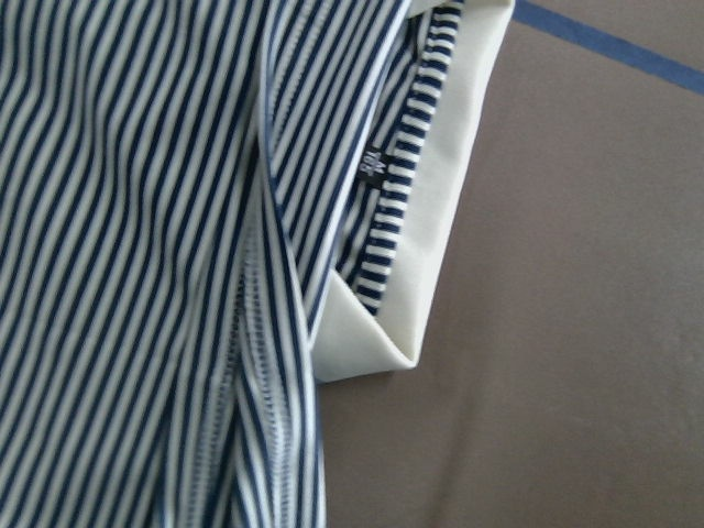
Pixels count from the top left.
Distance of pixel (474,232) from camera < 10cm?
no
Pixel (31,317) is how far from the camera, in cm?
about 18.7cm
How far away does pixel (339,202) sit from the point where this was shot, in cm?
about 18.9cm
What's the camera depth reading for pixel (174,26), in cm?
about 19.2cm
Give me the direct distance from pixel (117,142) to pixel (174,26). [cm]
about 4.9cm
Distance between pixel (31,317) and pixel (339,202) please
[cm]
about 12.1cm
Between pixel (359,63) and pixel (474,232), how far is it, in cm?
about 8.2cm
